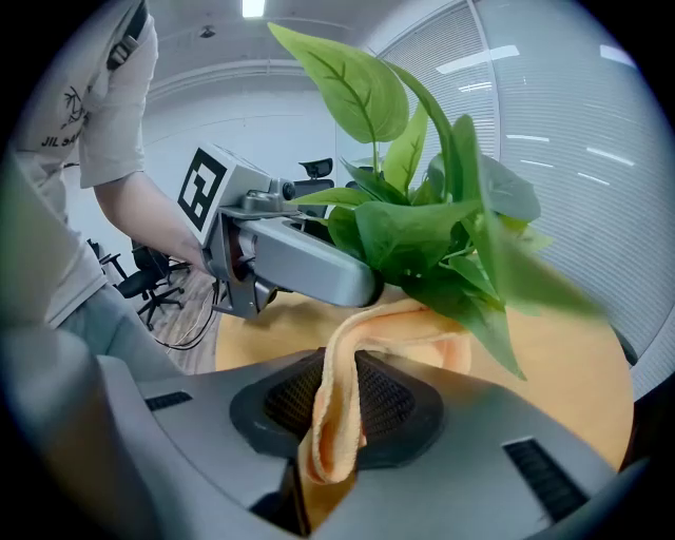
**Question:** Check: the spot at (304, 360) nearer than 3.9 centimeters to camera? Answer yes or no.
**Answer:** No

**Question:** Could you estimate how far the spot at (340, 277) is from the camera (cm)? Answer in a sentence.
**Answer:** The camera is separated from the spot at (340, 277) by 8.2 centimeters.

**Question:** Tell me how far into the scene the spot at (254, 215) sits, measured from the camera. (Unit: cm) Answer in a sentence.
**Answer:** The distance between the lens and the spot at (254, 215) is 9.8 centimeters.

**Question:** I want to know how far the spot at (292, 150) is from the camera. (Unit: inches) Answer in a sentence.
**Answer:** The camera is separated from the spot at (292, 150) by 78.4 inches.

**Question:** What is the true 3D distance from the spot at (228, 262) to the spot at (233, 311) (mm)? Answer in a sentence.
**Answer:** As the crow flies, the spot at (228, 262) to the spot at (233, 311) is 76 millimeters.

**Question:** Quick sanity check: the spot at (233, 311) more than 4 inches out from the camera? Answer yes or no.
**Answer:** Yes

